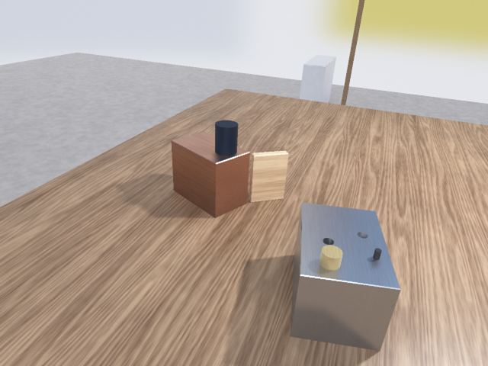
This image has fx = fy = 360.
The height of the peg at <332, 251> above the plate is 11mm.
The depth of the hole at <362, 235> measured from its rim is 4mm.
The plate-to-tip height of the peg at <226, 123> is 32mm.
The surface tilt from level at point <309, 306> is 90 deg.
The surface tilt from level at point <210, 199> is 90 deg.
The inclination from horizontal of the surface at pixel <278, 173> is 90 deg.
